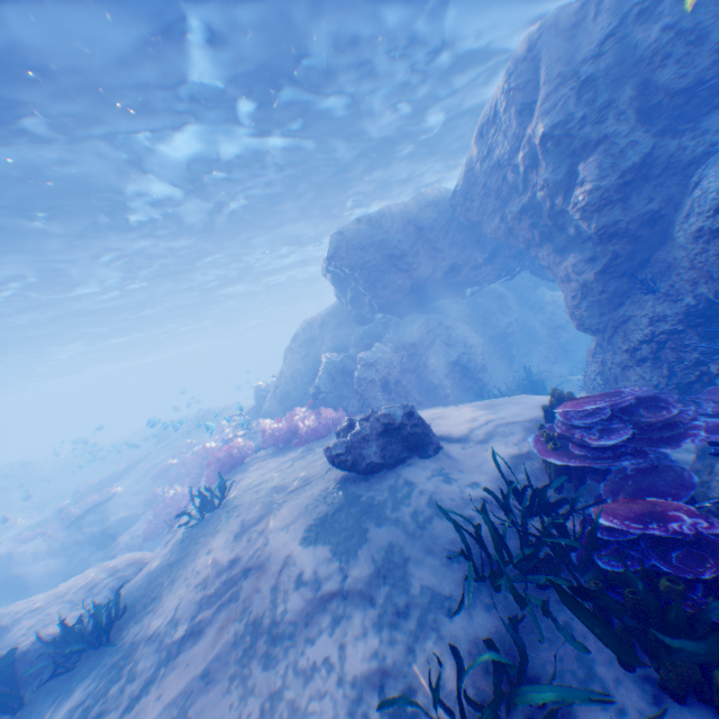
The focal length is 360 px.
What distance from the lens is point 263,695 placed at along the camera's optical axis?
4016 millimetres

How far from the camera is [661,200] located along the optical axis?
278 inches

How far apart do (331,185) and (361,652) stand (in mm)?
19691

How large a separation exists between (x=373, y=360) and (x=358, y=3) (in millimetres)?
9699

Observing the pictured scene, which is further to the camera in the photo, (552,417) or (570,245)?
(570,245)

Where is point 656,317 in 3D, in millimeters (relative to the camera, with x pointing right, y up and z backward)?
(5818, 825, -7039)

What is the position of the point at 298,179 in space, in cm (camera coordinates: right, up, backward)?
(-295, 868, -1730)

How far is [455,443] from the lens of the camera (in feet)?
22.8

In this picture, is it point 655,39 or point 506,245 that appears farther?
point 506,245

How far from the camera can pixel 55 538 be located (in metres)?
17.3

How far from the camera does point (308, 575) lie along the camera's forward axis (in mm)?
5035

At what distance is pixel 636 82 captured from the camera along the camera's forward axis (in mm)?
6945

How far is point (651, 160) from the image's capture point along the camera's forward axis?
709 cm

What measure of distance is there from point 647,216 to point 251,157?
13471mm

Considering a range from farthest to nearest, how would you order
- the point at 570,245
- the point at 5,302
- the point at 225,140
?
the point at 5,302, the point at 225,140, the point at 570,245

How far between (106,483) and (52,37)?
23.5 metres

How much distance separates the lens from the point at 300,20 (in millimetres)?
9273

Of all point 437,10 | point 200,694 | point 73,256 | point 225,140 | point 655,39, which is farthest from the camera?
point 73,256

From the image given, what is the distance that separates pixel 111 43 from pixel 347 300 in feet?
33.0

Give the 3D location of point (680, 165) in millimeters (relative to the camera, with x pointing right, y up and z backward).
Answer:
(6151, 3717, -6895)

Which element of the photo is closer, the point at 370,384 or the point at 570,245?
the point at 570,245

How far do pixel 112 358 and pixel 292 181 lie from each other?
46498mm

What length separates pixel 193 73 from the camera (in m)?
9.80
